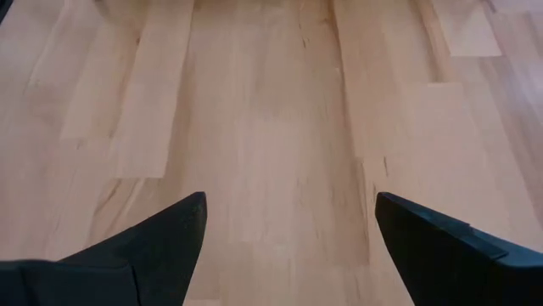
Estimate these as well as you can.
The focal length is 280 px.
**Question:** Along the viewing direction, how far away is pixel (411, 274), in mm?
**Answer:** 86

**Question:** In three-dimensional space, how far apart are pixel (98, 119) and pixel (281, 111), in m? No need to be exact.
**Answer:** 0.15

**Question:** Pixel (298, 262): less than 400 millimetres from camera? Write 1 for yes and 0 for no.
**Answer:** 1

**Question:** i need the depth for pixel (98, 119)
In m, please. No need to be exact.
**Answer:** 0.22

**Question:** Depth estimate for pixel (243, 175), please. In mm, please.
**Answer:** 198

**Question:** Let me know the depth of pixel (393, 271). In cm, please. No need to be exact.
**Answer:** 17

